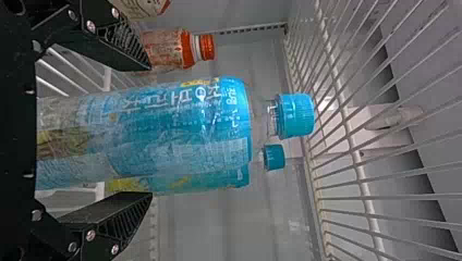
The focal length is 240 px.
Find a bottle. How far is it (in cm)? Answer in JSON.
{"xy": [173, 128], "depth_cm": 13.8}
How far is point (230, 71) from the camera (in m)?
0.498
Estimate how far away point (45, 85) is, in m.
0.196
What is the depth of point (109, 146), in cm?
14.1
